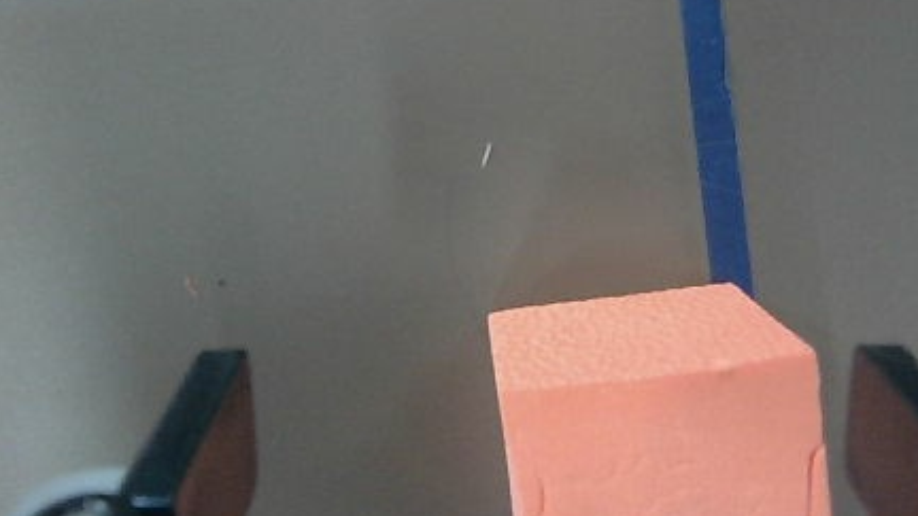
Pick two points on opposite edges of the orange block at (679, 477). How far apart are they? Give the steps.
Real size ≈ 5.7 cm
Opposite edges: (514, 497), (824, 460)
Apparent size = √((824 - 514)² + (497 - 460)²) = 312 px
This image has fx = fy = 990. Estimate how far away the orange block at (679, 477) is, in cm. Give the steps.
Distance from the camera = focal length × real size / apparent size = 990 × 5.7 / 312 = 18.1 cm
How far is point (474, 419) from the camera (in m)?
0.241
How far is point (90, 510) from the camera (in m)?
0.103
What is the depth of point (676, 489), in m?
0.180
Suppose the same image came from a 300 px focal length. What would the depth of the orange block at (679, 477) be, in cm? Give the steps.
Distance from the camera = focal length × real size / apparent size = 300 × 5.7 / 312 = 5.5 cm
